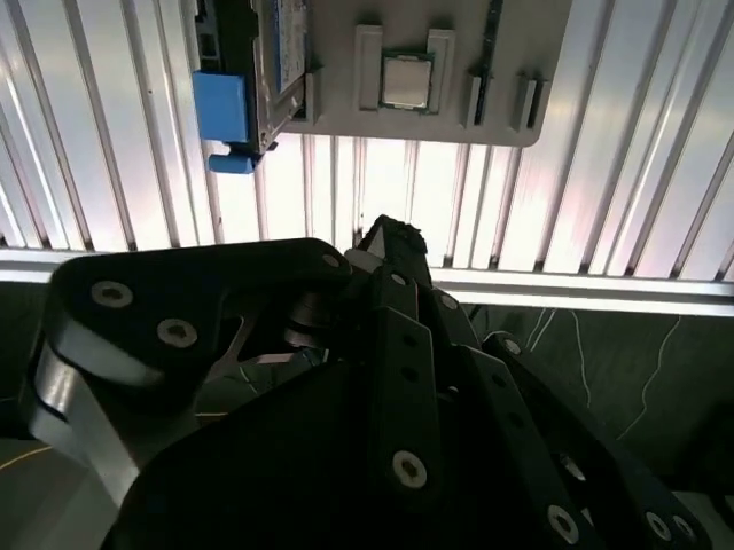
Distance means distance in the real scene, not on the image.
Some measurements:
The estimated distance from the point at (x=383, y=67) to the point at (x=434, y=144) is 0.070 m.
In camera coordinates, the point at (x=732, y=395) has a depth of 1.619 m.
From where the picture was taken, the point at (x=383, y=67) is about 0.309 m away.
